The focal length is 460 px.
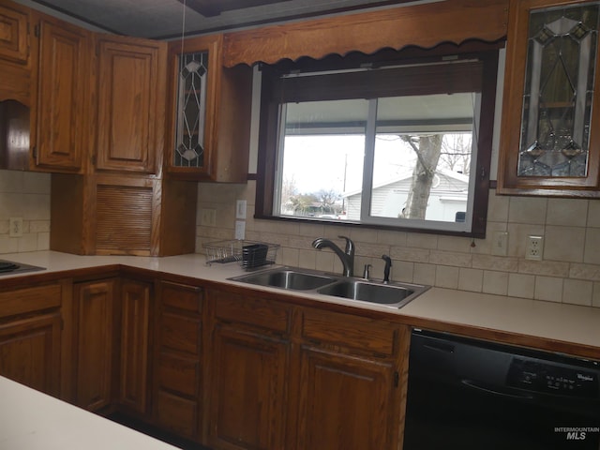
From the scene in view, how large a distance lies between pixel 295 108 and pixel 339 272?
43.3 inches

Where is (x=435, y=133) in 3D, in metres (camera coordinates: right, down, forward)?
(0.75, -0.50, 2.53)

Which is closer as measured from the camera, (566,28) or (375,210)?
(566,28)

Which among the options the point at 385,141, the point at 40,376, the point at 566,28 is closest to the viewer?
the point at 566,28

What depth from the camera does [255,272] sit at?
2.55 metres

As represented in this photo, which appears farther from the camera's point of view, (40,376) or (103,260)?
(103,260)

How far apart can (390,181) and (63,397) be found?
2.10 m

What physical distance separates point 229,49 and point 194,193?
3.38 ft

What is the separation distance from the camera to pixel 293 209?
3.01 meters

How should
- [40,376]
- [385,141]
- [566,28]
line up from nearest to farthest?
[566,28] → [40,376] → [385,141]

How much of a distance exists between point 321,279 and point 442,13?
4.80 ft

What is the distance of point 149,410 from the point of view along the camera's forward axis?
2512 mm

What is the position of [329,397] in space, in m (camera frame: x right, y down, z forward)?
(0.13, 0.74, 1.97)

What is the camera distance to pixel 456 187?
247 cm

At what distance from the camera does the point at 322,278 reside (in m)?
2.58

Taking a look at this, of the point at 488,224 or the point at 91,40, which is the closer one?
the point at 488,224

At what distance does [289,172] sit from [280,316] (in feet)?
3.97

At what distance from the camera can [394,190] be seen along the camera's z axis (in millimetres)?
2646

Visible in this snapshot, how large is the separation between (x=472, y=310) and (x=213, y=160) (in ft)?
5.44

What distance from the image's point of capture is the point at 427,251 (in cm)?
244

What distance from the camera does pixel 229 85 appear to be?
2.77 metres

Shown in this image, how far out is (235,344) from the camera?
2.21 m

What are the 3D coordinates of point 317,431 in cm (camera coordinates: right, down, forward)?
(8, 90, 200)
